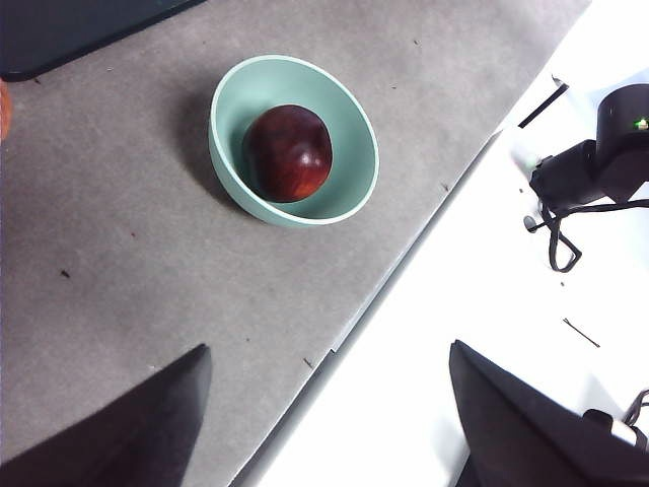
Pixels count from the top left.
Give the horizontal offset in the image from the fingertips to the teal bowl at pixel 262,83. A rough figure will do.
left: 5 cm
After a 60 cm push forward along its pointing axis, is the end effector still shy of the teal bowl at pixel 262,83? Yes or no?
no
